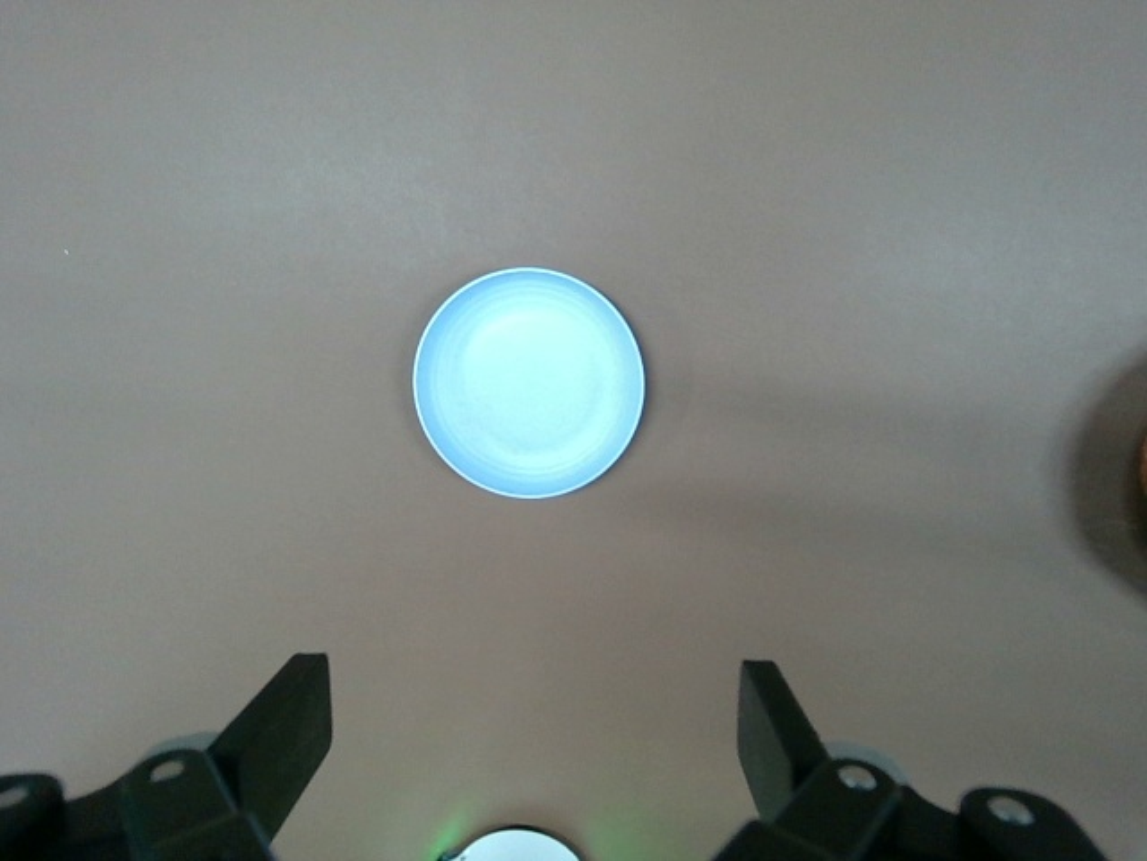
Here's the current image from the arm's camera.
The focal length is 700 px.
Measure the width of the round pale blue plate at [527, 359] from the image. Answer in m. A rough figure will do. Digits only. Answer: 0.20
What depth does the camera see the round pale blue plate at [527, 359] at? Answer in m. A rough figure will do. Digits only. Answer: 0.61
